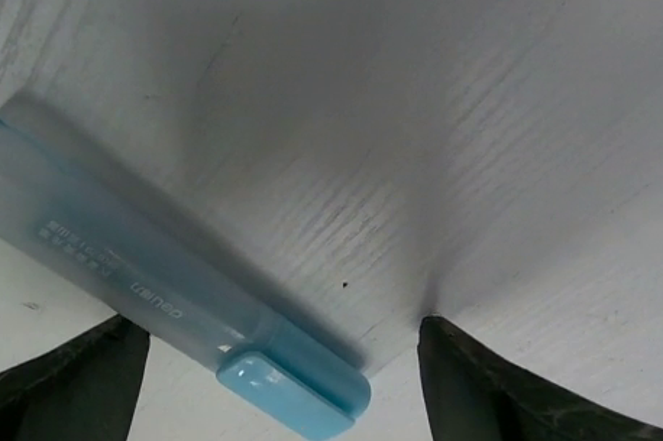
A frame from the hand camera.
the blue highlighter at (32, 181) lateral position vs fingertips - 0.047 meters to the left.
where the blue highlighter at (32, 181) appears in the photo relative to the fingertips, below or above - Above.
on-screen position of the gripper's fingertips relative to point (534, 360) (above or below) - Above.
